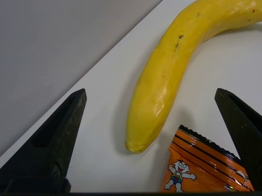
Which is nearer to us in this shot, the bag located at (x=202, y=166) or the surface at (x=57, y=96)? The bag located at (x=202, y=166) is closer.
Which is nearer to us in this shot, the surface at (x=207, y=130) or the surface at (x=5, y=68)? The surface at (x=5, y=68) is closer.
Which is nearer to us in this shot, the surface at (x=256, y=75) or the surface at (x=144, y=171)? The surface at (x=144, y=171) is closer.
How far into the scene is the surface at (x=259, y=100), counting from the camera, in metres? The surface at (x=259, y=100) sits about 0.16 m away.
Checking: how far is the surface at (x=187, y=114) from my camera right now, in metres? Close to 0.16 m.
